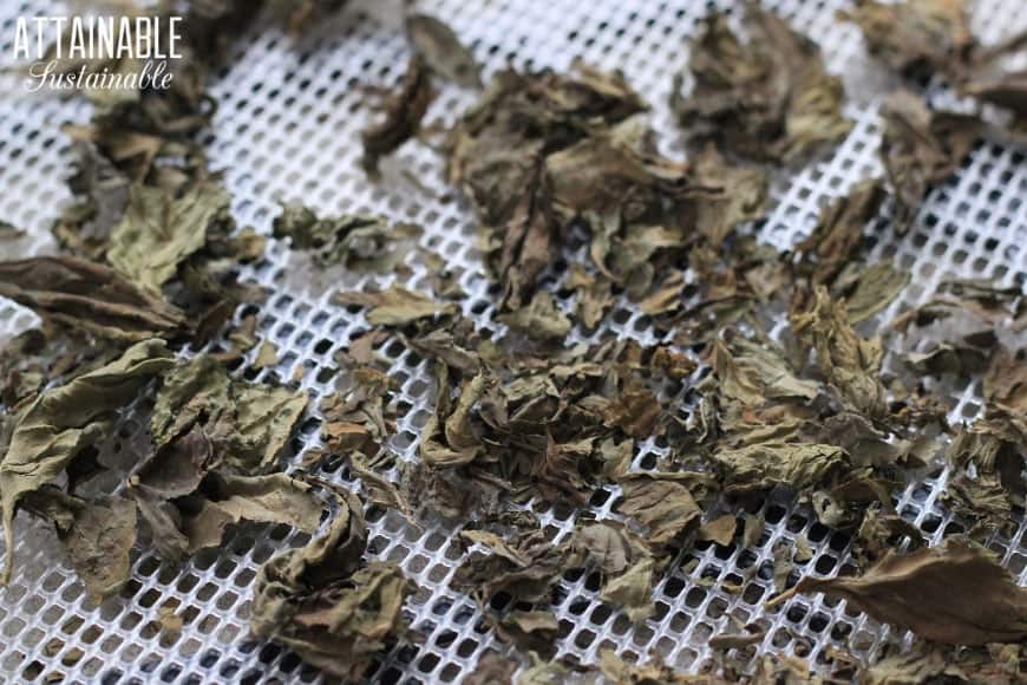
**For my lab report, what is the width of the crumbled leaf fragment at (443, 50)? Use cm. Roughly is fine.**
Maybe 1 cm.

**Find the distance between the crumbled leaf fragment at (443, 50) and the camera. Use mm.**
382 mm.

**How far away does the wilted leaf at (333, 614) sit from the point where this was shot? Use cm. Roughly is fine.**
I'd estimate 29 cm.

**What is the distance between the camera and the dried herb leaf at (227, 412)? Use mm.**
It's roughly 318 mm from the lens.

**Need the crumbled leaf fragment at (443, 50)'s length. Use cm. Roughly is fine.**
It's about 2 cm long.

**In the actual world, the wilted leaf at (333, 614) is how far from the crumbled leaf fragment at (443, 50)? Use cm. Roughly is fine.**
~14 cm

